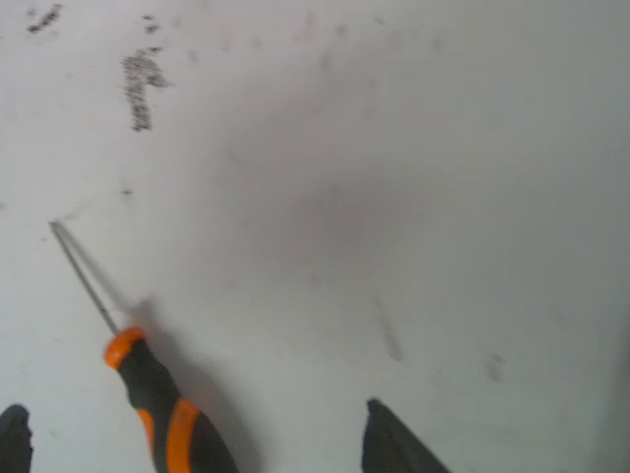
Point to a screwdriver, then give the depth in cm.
[185, 441], 15.6 cm
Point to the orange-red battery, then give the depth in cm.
I'd need a view that shows the orange-red battery, and this one doesn't.
